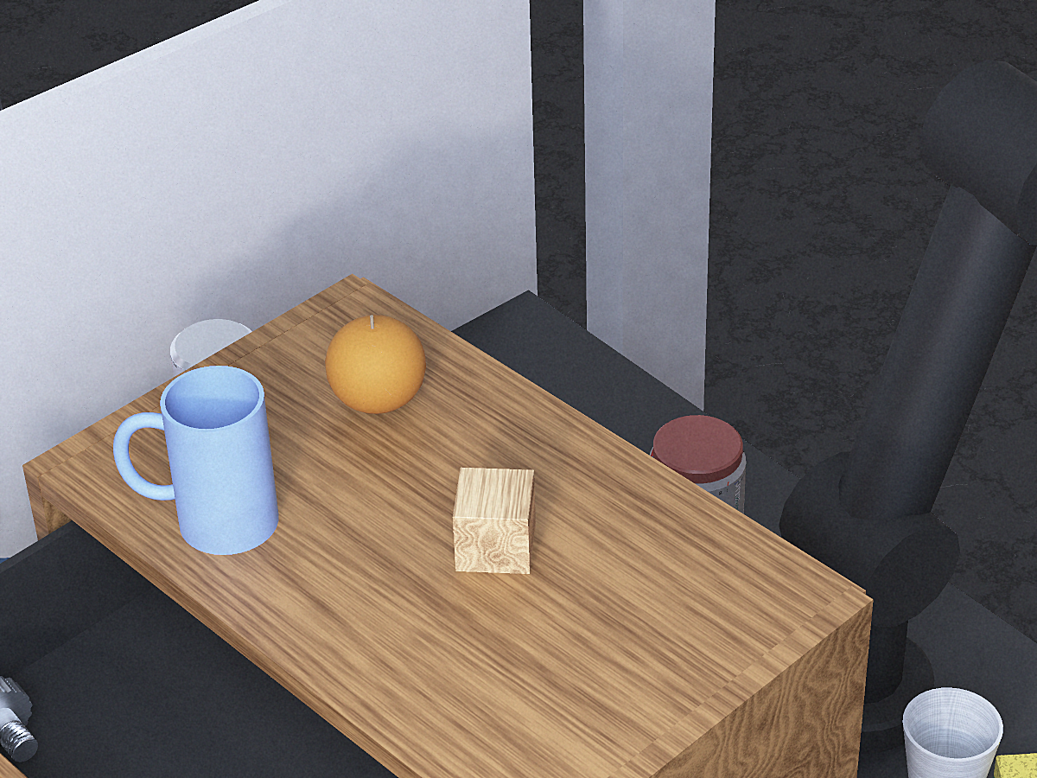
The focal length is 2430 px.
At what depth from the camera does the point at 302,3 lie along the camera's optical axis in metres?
2.129

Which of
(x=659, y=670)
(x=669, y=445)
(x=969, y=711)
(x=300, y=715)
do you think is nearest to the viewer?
(x=659, y=670)

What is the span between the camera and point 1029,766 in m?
1.969

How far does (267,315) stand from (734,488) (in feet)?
1.597

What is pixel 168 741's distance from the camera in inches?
65.10

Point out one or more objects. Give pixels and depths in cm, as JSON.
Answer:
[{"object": "bolt", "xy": [15, 721], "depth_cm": 162.8}, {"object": "block", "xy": [494, 520], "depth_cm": 154.6}]

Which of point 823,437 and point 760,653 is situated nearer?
point 760,653

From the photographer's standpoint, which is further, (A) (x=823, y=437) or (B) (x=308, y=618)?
(A) (x=823, y=437)

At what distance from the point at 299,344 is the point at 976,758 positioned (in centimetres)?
62.7

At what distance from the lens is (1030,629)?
3.376m

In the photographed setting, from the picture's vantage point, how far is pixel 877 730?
2.002 metres

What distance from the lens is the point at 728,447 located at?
2.108 meters

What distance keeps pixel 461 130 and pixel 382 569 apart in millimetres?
846

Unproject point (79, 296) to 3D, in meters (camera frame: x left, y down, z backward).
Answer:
(0.384, -0.080, -2.123)

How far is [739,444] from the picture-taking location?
6.922 feet

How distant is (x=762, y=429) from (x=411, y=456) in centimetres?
210.3

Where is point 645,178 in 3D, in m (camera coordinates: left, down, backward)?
(-0.159, -0.263, -3.033)

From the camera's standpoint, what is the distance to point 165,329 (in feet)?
7.256
